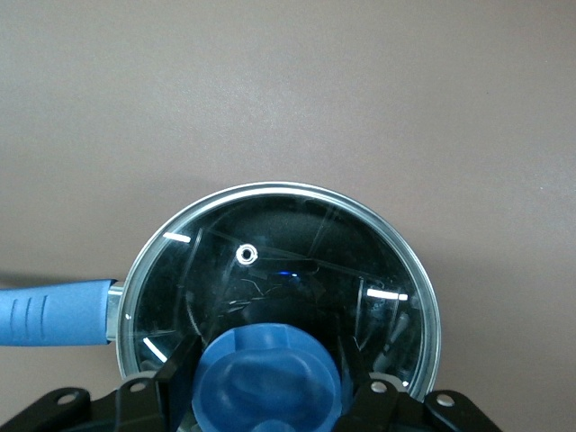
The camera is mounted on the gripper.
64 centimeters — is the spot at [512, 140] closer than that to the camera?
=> Yes.
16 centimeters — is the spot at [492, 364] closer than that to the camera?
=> No.
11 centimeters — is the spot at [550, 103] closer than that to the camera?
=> No.
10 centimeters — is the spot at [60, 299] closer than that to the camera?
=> No.
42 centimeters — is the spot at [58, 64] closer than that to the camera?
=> Yes.
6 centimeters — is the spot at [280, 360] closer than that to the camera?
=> No.
